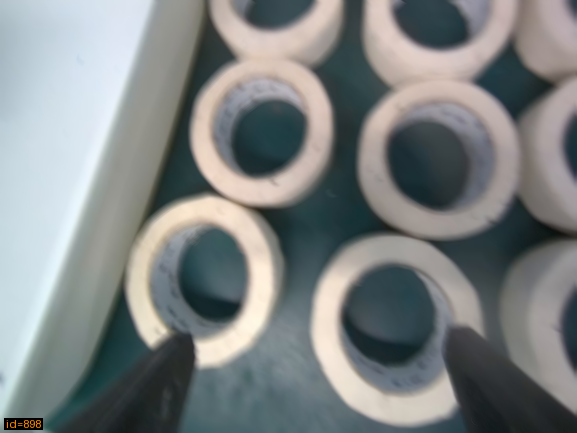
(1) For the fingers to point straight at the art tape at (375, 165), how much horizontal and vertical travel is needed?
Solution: 0.047 metres to the right, 0.016 metres up
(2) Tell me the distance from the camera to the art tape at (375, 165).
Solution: 0.213 metres
